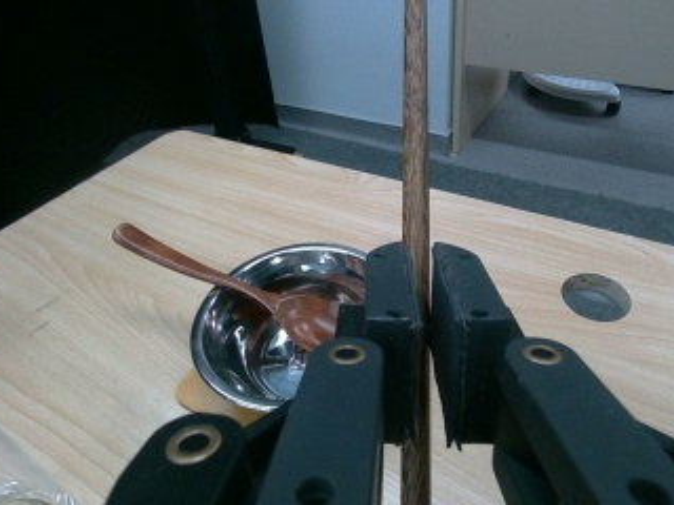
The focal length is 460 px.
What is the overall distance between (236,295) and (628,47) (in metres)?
1.294

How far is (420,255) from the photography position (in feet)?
0.331

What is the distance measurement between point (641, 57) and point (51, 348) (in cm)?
139.9

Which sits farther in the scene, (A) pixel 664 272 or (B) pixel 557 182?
(B) pixel 557 182

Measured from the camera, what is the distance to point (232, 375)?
28.4 centimetres

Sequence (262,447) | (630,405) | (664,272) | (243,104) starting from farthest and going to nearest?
1. (243,104)
2. (664,272)
3. (630,405)
4. (262,447)

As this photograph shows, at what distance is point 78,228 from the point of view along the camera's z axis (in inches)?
19.16

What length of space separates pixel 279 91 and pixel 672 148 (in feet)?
4.898

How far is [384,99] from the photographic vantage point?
1648 mm

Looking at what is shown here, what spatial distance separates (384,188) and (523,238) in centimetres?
15.2

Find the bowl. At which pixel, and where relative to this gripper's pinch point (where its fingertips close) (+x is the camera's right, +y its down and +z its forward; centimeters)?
(249, 341), offset (-7.8, 5.5, 20.8)

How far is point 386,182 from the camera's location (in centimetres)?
48.1

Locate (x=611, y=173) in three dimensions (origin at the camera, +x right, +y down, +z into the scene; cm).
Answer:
(89.2, -25.6, 140.0)

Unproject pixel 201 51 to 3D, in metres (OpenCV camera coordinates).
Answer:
(-0.412, -0.616, 1.439)

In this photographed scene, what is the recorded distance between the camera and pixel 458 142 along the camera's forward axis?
158.1cm

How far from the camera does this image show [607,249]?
0.366 metres

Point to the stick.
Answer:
(418, 127)

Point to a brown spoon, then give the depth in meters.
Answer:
(199, 272), 0.319 meters

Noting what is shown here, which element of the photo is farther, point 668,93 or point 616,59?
point 668,93

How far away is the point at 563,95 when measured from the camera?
1699 mm
